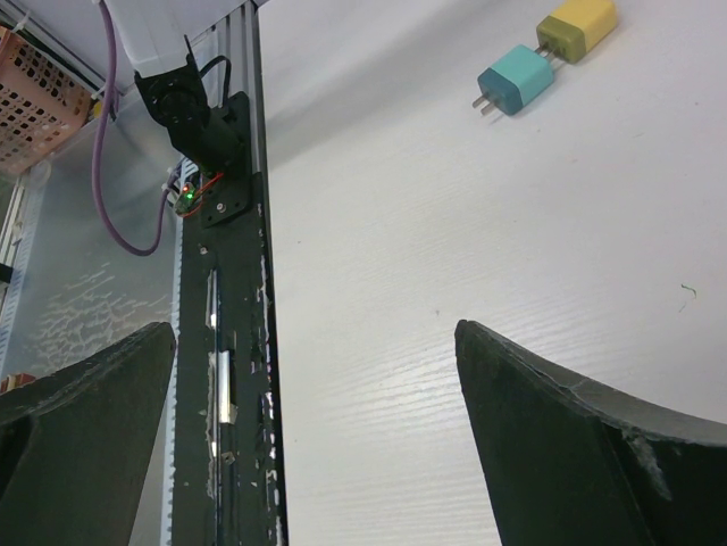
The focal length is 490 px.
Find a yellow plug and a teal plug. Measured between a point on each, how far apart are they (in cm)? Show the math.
Yellow plug: at (575, 27), depth ~ 38.5 cm
Teal plug: at (515, 80), depth ~ 39.7 cm
Offset across the image ~ 5.7 cm
Depth offset = 39.7 - 38.5 = 1.2 cm
Distance = sqrt(offset across the image**2 + depth offset**2) = sqrt(5.7**2 + 1.2**2) = 5.8 cm
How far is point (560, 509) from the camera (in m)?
0.085
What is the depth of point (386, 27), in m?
0.553
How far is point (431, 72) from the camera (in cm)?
48.7
